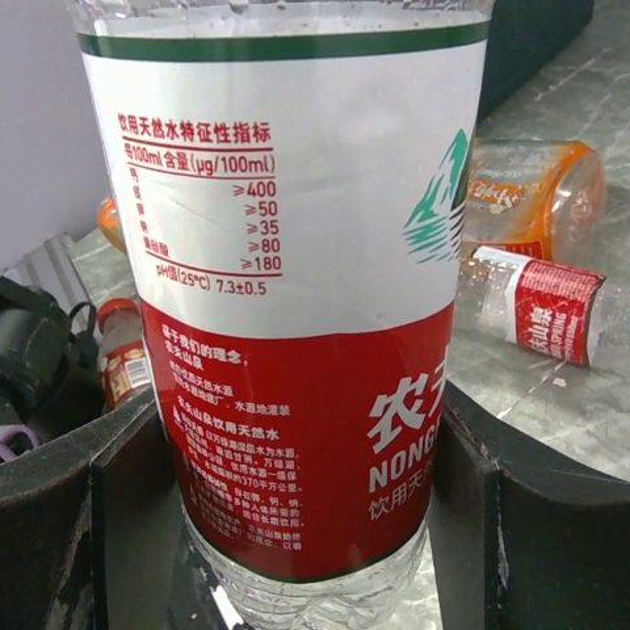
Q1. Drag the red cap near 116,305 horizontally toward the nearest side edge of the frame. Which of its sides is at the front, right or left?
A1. Left

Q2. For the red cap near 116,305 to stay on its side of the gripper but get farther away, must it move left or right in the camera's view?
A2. Left

